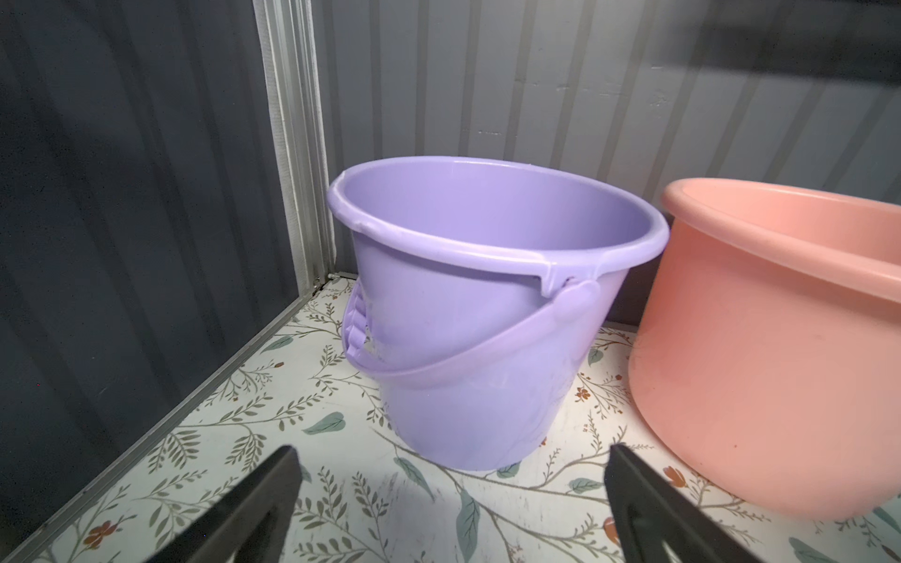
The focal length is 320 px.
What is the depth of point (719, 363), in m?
0.202
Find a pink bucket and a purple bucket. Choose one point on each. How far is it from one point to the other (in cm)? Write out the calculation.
Pink bucket: pixel (769, 350), depth: about 17.7 cm
Purple bucket: pixel (478, 312), depth: about 14.3 cm
Difference in the image plane: about 16.8 cm
Depth difference = 17.7 - 14.3 = 3.4 cm
Total distance = sqrt(difference in the image plane^2 + depth difference^2) = sqrt(16.8^2 + 3.4^2) = 17.1 cm
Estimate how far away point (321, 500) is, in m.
0.211
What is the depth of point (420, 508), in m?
0.212
